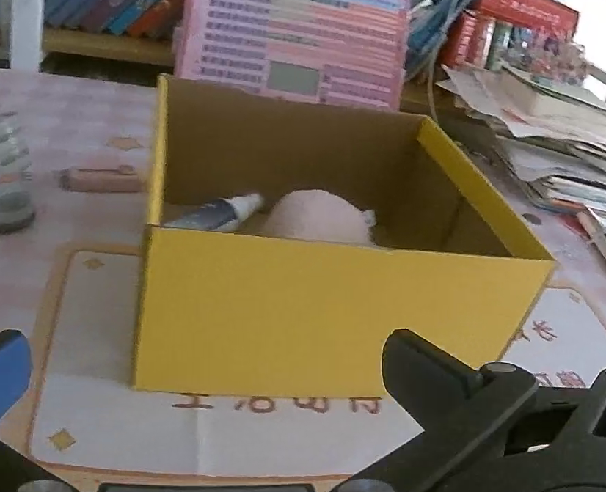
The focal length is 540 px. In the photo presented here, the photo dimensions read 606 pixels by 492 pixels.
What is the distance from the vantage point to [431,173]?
1.517ft

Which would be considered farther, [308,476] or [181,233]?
[308,476]

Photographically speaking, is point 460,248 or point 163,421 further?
point 460,248

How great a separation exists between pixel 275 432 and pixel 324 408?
0.132ft

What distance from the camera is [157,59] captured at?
0.714 metres

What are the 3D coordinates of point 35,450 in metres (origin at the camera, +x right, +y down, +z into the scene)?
(-0.137, 0.113, 0.252)

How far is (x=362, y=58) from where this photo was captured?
747 millimetres

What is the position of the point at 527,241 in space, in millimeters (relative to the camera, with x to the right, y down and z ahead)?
(148, -1, 337)

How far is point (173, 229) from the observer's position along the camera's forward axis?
0.799ft

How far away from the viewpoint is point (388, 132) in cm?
47.7

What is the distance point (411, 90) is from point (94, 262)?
606mm

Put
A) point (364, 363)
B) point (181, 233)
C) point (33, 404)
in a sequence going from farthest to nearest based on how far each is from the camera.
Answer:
1. point (364, 363)
2. point (33, 404)
3. point (181, 233)

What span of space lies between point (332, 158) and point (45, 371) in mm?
300

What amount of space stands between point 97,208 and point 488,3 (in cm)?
72.9

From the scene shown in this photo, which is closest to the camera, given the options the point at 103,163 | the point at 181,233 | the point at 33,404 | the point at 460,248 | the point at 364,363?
the point at 181,233

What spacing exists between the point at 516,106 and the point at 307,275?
57.3 centimetres

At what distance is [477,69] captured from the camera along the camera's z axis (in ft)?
2.781

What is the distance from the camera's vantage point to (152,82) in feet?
2.456

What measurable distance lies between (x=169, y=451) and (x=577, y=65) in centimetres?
90.8

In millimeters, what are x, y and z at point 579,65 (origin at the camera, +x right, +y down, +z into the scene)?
(507, -303, 853)

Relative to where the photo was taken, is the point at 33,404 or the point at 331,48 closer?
the point at 33,404

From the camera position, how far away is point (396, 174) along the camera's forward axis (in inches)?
19.77

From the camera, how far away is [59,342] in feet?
1.039
